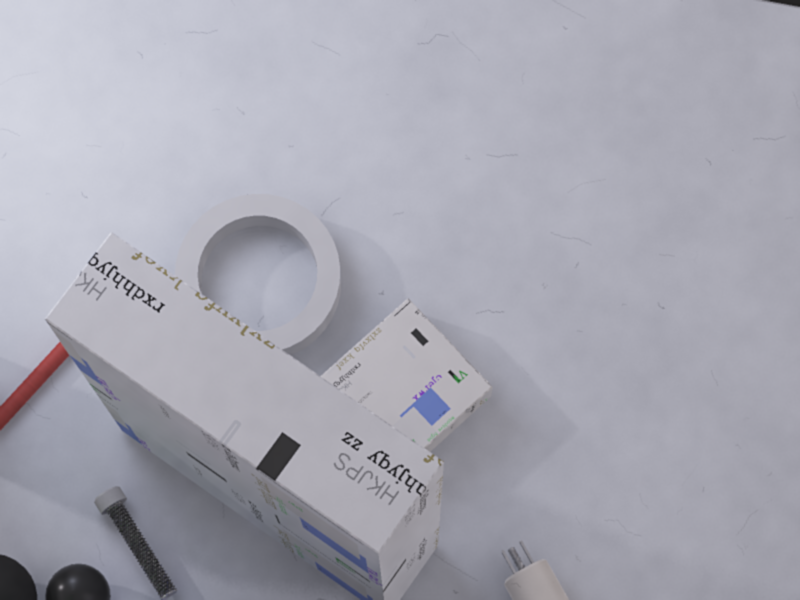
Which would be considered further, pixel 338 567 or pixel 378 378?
pixel 378 378

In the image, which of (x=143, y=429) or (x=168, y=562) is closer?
(x=143, y=429)

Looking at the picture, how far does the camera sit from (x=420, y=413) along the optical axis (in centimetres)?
136.3

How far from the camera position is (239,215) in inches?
55.21

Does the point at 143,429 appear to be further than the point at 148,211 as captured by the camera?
No

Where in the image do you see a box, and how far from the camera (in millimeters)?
(252,423), 1085 millimeters

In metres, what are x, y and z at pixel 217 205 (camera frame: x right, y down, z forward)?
(-0.116, -0.060, 1.404)

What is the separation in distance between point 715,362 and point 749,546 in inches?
4.68

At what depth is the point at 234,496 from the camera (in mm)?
1291

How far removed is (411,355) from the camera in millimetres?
1372

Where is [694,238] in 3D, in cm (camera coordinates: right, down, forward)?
(19.0, -4.0, 142.1)

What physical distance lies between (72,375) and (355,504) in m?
0.381

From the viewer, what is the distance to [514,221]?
142.5cm

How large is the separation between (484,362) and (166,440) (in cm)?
24.2

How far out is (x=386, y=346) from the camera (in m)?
1.374

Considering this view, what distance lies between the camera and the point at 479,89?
1447 mm

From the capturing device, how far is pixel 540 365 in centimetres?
140.2

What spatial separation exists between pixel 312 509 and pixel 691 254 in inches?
16.88
